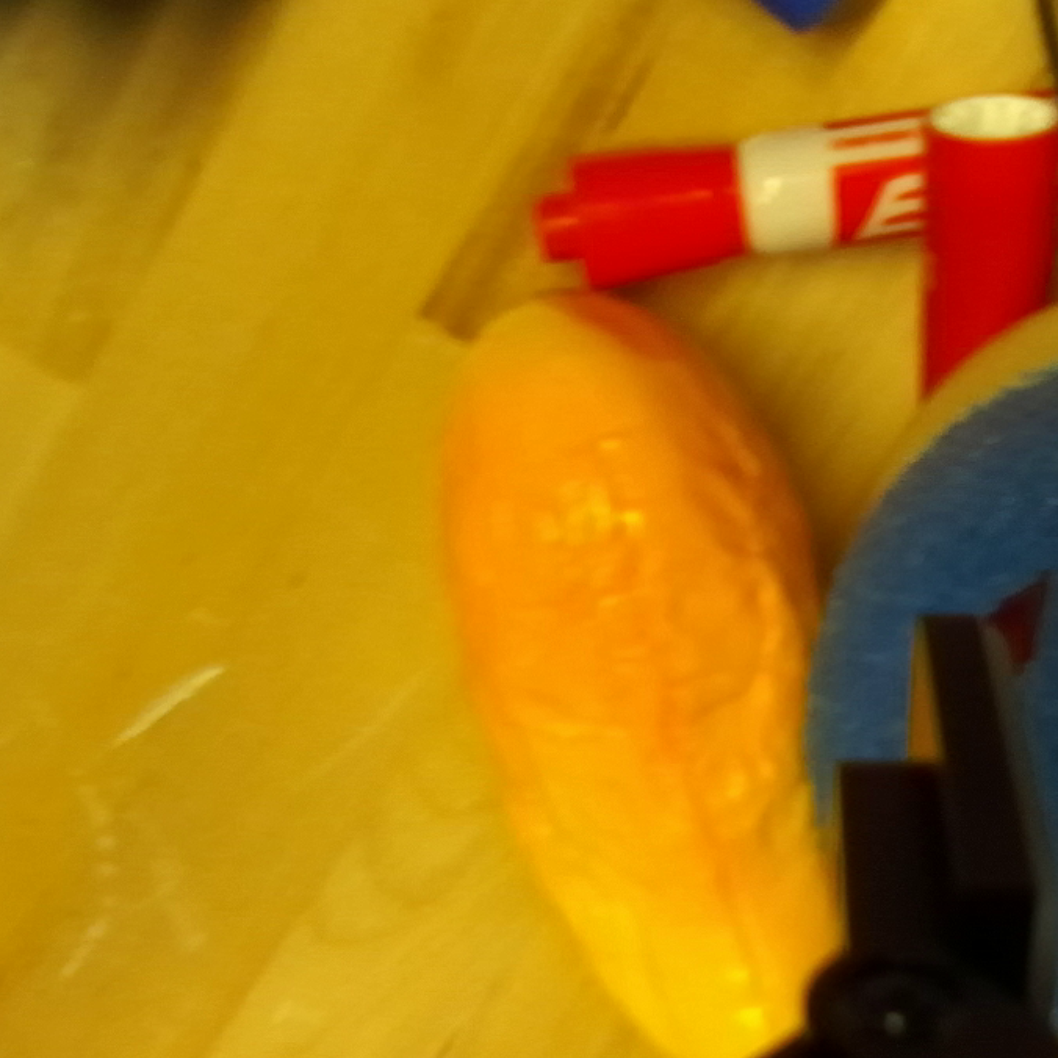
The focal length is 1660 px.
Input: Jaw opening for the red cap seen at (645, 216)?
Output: 16 millimeters
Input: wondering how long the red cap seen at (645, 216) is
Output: 27 millimeters
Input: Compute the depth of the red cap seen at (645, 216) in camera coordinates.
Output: 222 millimeters
